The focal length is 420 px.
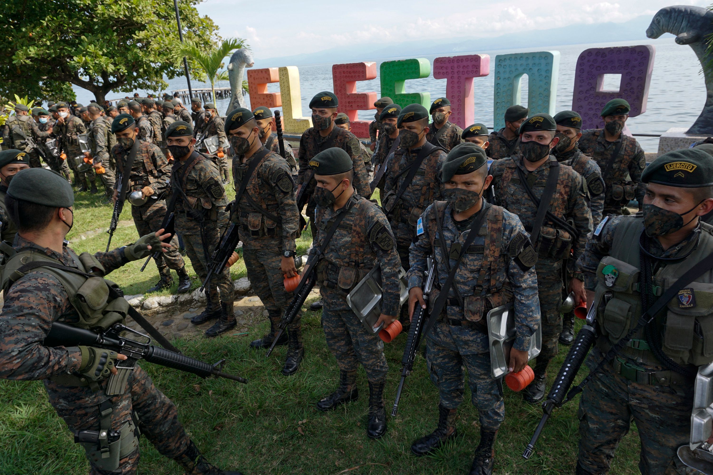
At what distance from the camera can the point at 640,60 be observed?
8742 mm

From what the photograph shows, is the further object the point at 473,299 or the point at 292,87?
the point at 292,87

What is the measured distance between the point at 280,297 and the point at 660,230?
11.7 ft

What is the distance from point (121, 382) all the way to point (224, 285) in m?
2.84

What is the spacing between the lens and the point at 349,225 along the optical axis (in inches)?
135

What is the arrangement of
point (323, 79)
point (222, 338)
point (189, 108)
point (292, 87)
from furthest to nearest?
point (323, 79) > point (189, 108) > point (292, 87) > point (222, 338)

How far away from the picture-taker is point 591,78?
30.8 feet

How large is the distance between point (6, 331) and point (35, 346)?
5.6 inches

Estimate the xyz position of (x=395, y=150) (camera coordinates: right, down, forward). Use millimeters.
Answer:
(495, -1106, 5320)

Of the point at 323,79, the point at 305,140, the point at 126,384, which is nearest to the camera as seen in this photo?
the point at 126,384

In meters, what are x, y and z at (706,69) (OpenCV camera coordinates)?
(7.16, -3.44, 8.59)

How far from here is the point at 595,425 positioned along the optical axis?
2.67 m

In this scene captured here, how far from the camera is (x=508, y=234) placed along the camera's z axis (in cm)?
280

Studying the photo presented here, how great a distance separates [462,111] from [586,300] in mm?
8964

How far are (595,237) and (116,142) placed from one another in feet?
40.4

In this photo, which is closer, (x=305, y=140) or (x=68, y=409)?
(x=68, y=409)

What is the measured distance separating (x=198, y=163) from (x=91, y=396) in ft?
10.4

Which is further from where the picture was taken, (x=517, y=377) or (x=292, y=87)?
(x=292, y=87)

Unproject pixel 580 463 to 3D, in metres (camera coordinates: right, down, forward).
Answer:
(1.52, 1.54, 2.85)

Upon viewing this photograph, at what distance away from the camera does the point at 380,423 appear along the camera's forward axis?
370 centimetres

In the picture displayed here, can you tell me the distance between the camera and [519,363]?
2.83m

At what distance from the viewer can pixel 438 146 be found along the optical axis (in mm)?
4848

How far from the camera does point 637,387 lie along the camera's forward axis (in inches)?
96.1
